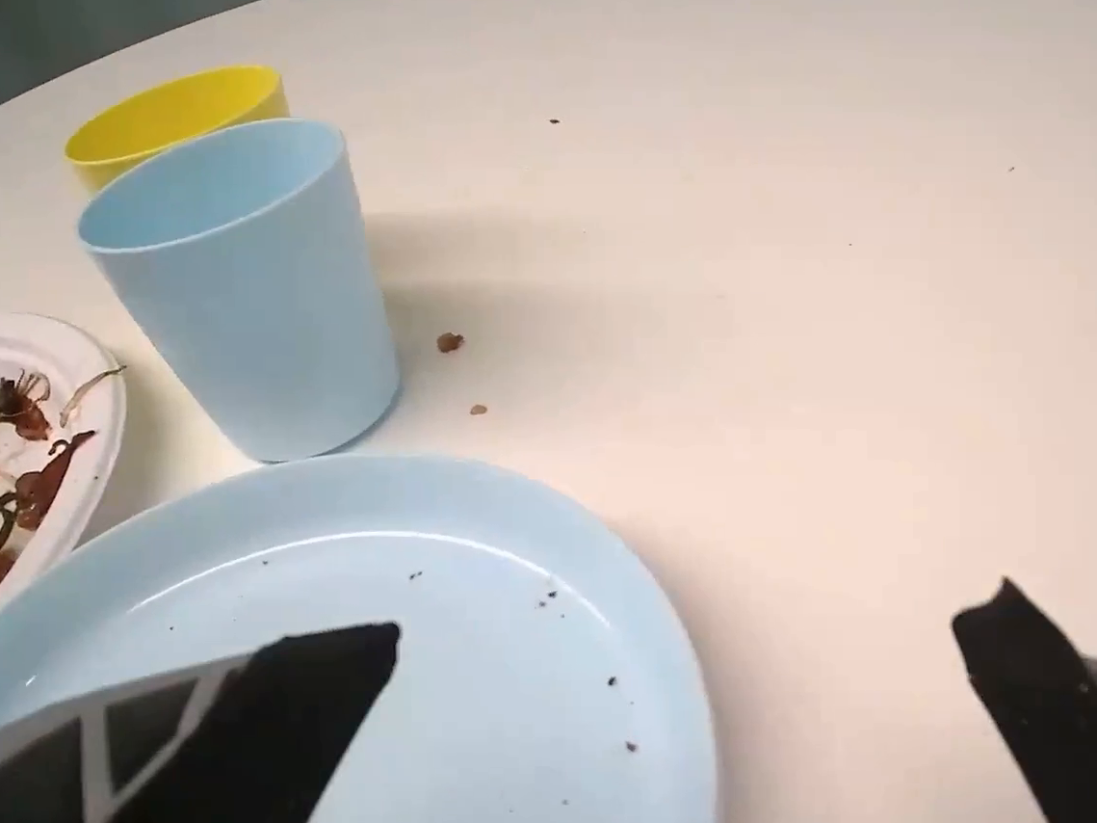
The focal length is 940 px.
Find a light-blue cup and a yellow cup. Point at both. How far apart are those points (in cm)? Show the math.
Light-blue cup: pixel (230, 244), depth ≈ 22.3 cm
Yellow cup: pixel (213, 91), depth ≈ 33.0 cm
Gap in the image plane ≈ 9.6 cm
Depth gap = 33.0 - 22.3 = 10.7 cm
Total distance = √(gap in the image plane² + depth gap²) = √(9.6² + 10.7²) = 14.4 cm
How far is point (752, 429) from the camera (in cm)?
26.6
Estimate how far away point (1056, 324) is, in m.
0.28
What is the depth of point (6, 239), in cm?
46.1
